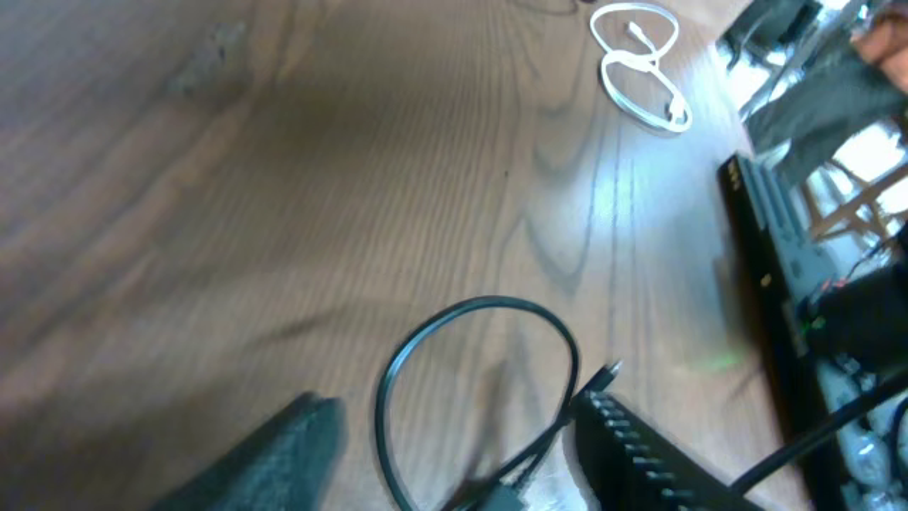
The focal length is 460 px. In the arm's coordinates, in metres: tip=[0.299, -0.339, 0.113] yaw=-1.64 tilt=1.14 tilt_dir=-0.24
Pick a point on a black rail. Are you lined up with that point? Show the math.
Black rail: at (773, 300)
Going straight down, the gripper lands at: (353, 508)
Error right in the picture ≈ 0.296 m
Error up in the picture ≈ 0.155 m
Picture right, in the arm's axes = (cos(yaw), sin(yaw)) = (cos(-1.64), sin(-1.64)) = (-0.069, -0.998)
Picture up, in the arm's axes = (-sin(yaw), cos(yaw)) = (0.998, -0.069)
Move = error right * picture right + error up * picture up = 0.296 * (-0.069, -0.998) + 0.155 * (0.998, -0.069) = (0.134, -0.306) m
Target = tip + move = (0.299, -0.339) + (0.134, -0.306) = (0.433, -0.645) m
Length of the move = sqrt(0.134^2 + (-0.306)^2) = 0.334 m
Lined up (within 0.02 m)? 0.334 >= 0.02, so no
